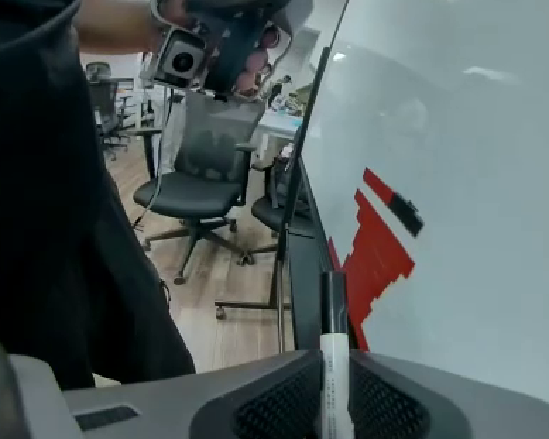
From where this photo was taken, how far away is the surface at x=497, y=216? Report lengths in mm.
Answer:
52 mm
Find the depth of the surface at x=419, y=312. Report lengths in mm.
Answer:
83 mm
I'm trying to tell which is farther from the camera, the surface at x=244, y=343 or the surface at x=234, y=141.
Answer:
the surface at x=234, y=141
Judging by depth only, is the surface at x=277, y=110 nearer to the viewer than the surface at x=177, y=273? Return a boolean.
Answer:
false
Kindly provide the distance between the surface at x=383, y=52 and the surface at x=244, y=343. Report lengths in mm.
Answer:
1089 mm
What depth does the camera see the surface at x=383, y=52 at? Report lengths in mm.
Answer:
178 mm
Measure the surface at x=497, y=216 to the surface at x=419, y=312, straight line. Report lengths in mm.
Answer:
60 mm
